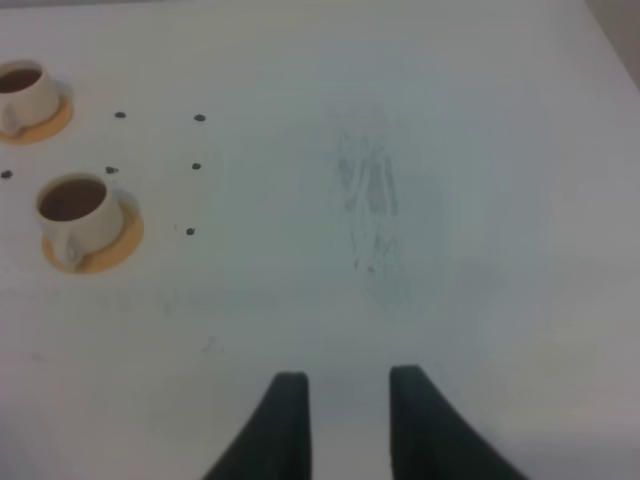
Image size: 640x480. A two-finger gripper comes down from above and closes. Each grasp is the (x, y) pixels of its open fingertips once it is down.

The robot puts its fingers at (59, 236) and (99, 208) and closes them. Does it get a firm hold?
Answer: No

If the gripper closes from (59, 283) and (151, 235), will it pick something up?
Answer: No

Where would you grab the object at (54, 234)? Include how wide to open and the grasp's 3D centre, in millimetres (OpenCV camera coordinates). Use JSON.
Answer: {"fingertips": [[32, 246], [134, 204]], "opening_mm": 77, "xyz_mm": [-173, -15, 449]}

